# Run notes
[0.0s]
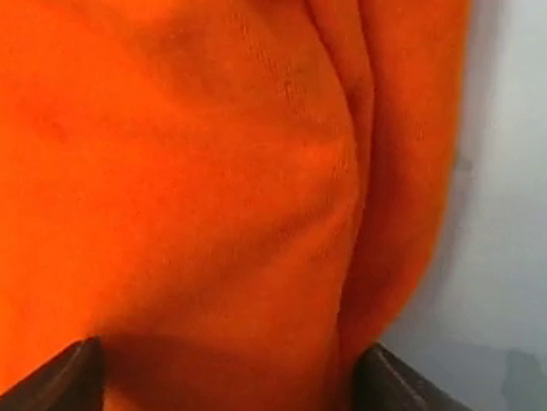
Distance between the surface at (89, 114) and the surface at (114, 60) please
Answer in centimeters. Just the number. 1.4
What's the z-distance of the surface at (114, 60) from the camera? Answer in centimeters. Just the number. 12.8
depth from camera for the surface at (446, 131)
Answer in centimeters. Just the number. 12.6
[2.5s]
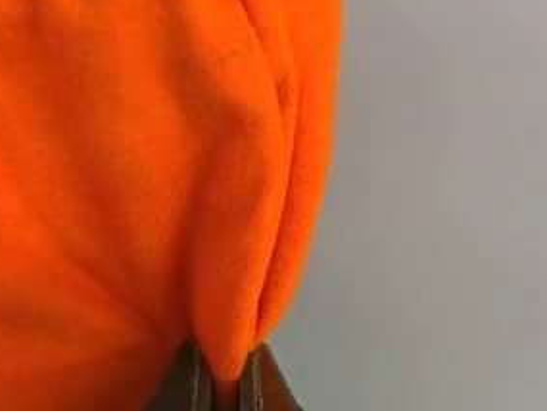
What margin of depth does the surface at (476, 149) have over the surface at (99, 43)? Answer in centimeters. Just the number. 4.9
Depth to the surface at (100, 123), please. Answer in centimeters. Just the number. 12.9
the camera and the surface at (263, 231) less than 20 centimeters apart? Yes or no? yes
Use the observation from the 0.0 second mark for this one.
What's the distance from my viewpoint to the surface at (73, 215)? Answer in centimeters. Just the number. 14.4
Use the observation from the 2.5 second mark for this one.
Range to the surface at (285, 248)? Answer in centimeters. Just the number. 13.4
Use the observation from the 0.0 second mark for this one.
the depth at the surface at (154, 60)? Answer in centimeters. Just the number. 12.2
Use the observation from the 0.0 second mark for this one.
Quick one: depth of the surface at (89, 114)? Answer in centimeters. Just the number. 13.7
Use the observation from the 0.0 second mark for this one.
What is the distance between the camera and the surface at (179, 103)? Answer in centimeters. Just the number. 12.6
